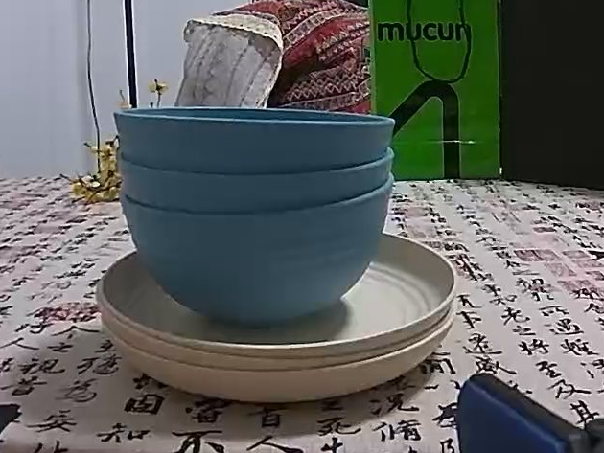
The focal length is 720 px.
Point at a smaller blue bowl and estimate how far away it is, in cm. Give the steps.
Position in the image: (157, 187)
Edge pixels: (122, 185), (388, 179)
Size in the image = sqrt((388 - 122)**2 + (185 - 179)**2) = 266 px
Actual size ~ 13.5 cm
Distance = focal length * actual size / size in the image = 720 * 13.5 / 266 = 36.5 cm
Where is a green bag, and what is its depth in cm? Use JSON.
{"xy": [429, 27], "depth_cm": 91.2}
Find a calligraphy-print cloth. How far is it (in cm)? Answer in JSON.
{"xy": [594, 304], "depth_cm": 44.0}
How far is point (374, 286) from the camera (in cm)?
43.6
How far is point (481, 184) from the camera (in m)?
0.904
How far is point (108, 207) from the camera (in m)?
0.863
